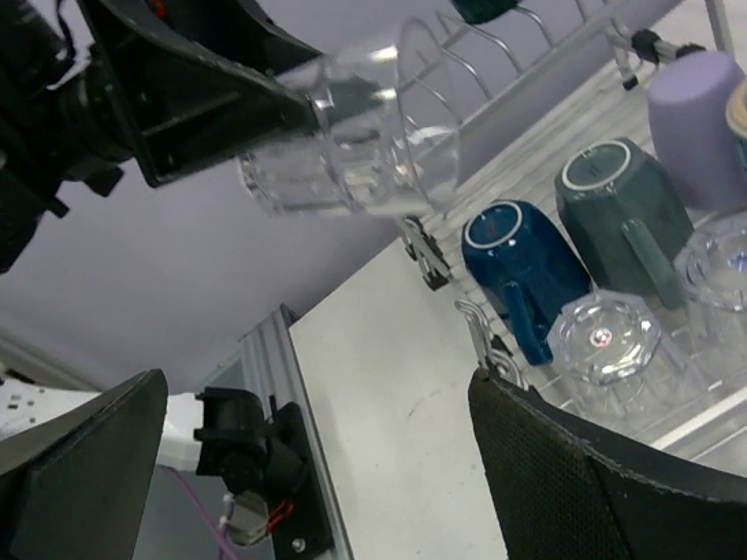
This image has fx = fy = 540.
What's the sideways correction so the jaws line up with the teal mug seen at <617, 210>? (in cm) right 20.7
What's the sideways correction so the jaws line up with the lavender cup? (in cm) right 26.4
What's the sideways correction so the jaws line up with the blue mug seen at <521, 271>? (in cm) right 15.3
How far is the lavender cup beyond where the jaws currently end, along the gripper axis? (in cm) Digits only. 25.8
